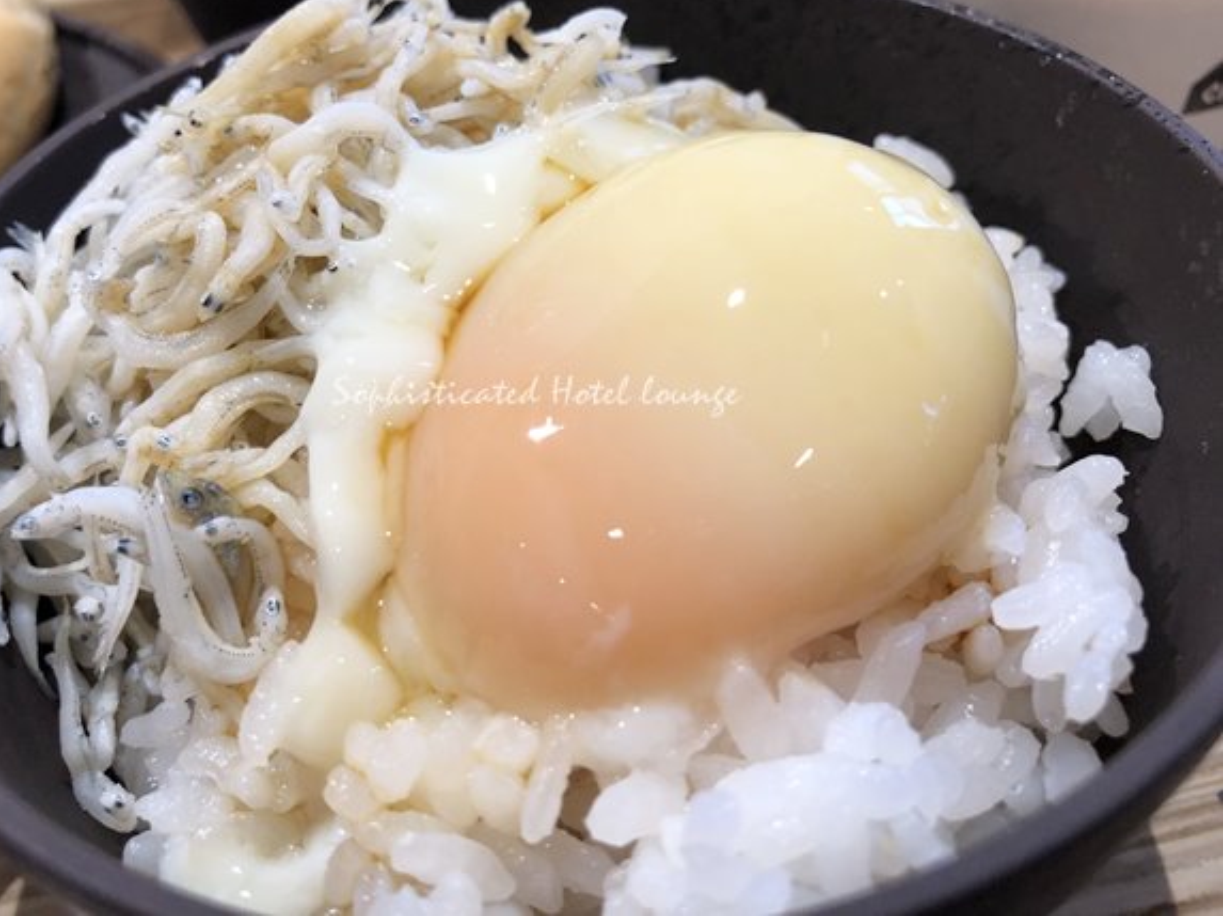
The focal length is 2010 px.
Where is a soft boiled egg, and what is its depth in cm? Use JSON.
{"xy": [703, 421], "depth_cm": 15.0}
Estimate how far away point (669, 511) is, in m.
0.15
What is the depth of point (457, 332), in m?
0.16
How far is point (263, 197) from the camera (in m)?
0.16
